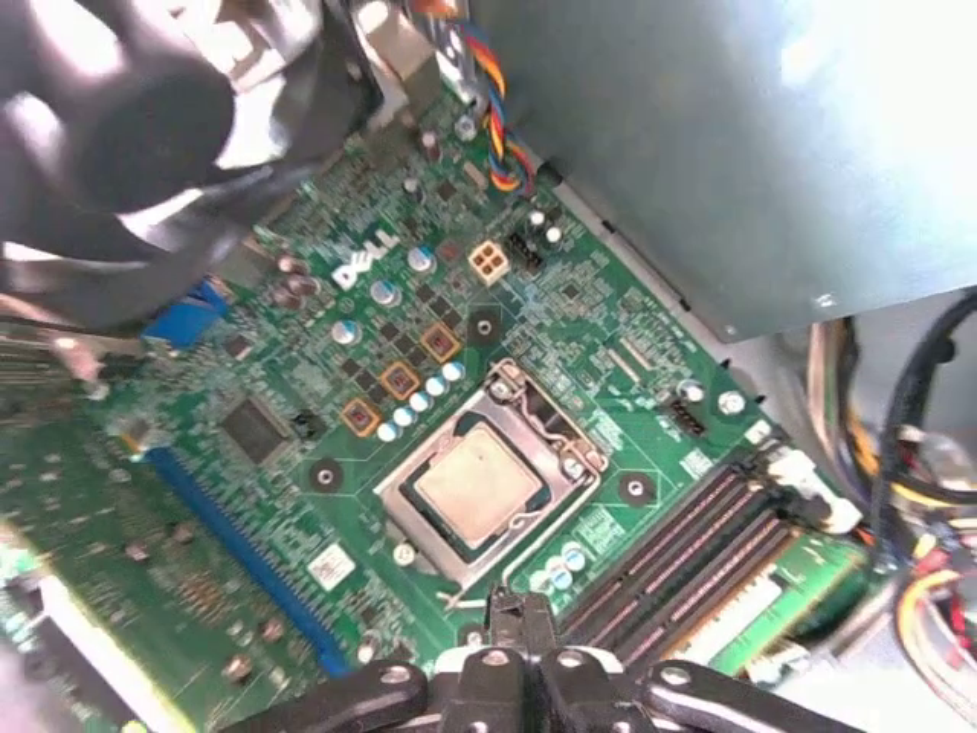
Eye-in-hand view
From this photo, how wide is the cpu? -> 33 mm
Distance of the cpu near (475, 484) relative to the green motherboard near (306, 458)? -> 60 mm
